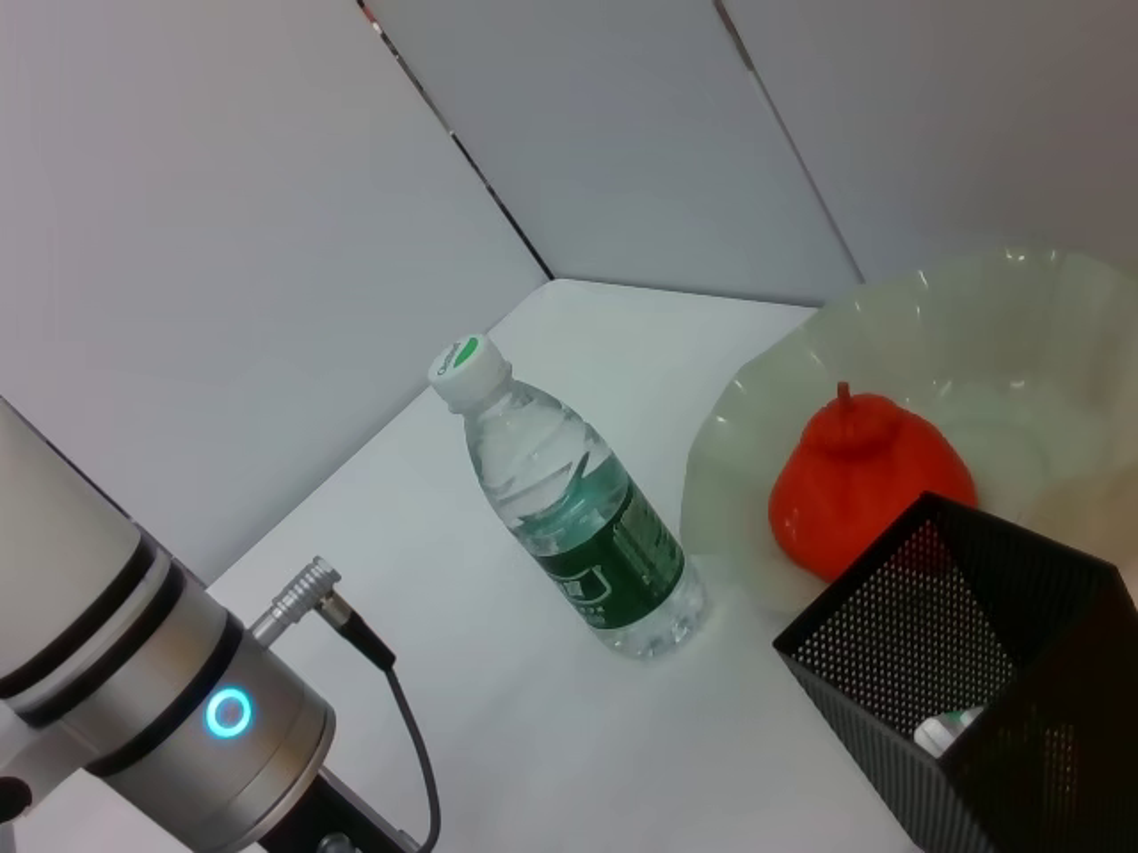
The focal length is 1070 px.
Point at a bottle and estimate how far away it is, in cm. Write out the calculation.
Location: (573, 525)
Endpoints: (513, 534), (616, 456)
Apparent span = sqrt((616 - 513)**2 + (534 - 456)**2) = 129 px
Physical span ~ 5.9 cm
Depth = focal length * physical span / apparent span = 1070 * 5.9 / 129 = 48.9 cm
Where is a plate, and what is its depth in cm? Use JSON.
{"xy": [996, 338], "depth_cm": 51.8}
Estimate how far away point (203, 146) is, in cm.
82.4
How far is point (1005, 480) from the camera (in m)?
0.48
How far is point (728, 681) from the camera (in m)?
0.48
